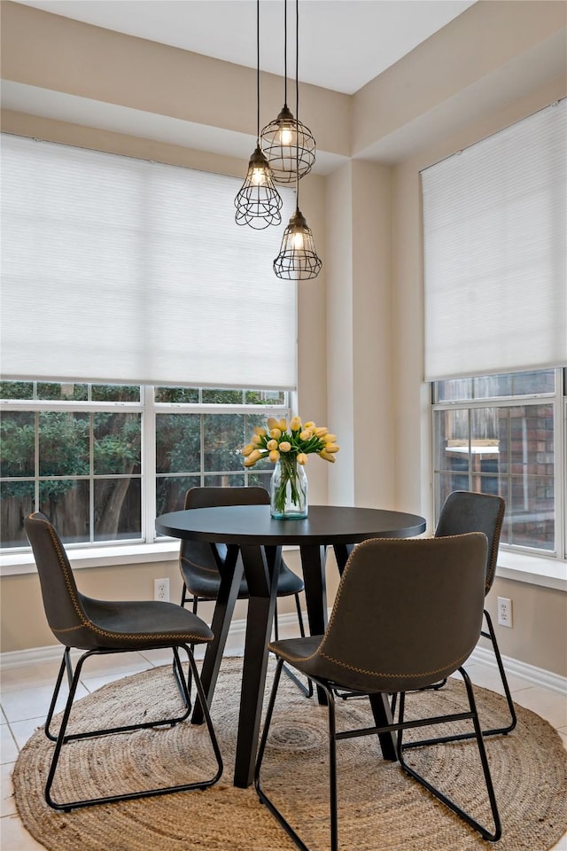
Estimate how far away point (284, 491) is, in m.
2.60
